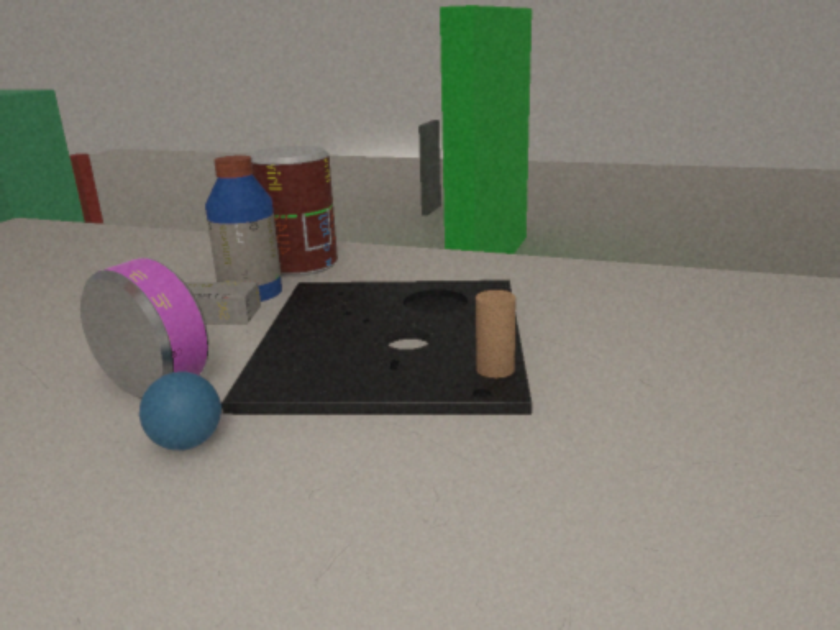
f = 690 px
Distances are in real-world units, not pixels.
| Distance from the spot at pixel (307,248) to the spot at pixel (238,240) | 84 mm |
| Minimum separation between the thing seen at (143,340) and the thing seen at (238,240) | 119 mm |
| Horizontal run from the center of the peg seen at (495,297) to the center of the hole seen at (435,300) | 127 mm |
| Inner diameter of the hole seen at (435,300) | 52 mm |
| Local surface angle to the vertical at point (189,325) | 13 deg |
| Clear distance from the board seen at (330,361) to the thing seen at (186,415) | 15 mm |
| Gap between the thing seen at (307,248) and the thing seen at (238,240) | 14 mm |
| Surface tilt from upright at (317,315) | 90 deg |
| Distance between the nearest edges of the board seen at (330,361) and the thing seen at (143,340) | 21 mm |
